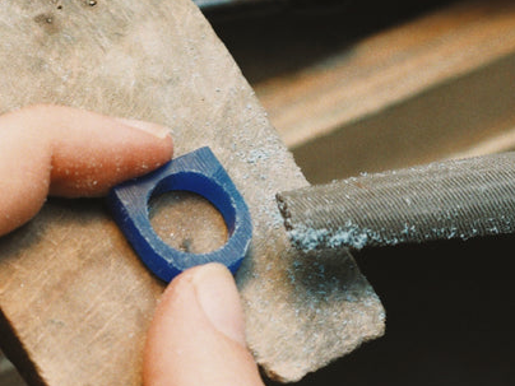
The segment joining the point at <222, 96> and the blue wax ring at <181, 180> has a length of 0.021 metres.
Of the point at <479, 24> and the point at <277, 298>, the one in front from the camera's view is the point at <277, 298>.
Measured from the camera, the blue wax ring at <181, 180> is 0.333 metres away.
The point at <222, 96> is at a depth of 0.344 metres.
